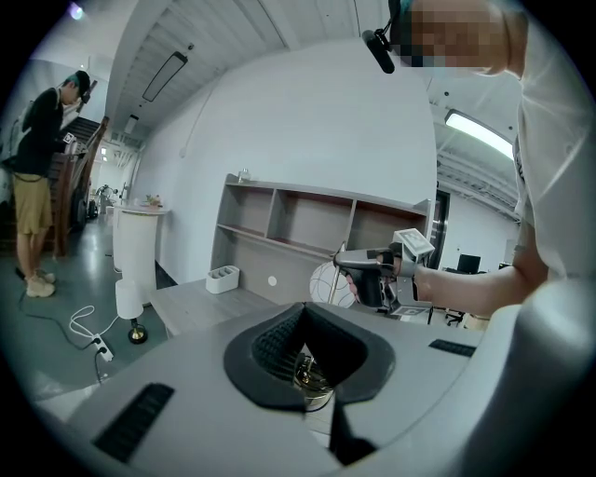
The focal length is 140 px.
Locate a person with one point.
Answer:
(42,178)

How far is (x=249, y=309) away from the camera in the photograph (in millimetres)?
564

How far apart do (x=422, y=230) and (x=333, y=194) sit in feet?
1.050

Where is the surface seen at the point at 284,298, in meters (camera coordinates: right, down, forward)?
(-0.071, 0.299, 0.645)

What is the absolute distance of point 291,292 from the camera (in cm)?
63.4

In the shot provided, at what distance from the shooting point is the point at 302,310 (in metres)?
0.095

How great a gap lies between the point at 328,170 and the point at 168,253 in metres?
1.515

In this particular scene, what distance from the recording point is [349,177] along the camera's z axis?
1.840ft

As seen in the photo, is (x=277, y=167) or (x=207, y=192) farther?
(x=207, y=192)

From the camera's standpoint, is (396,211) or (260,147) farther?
(260,147)

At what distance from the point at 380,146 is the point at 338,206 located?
34.0 cm

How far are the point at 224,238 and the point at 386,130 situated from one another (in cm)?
96.4

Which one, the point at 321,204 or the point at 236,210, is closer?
the point at 321,204

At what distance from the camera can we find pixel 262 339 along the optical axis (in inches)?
2.44

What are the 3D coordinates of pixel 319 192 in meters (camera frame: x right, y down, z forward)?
(0.073, -0.158, 0.483)

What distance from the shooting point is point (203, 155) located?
891 millimetres

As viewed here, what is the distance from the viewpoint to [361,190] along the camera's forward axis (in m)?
0.545

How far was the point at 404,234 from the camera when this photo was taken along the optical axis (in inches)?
8.96
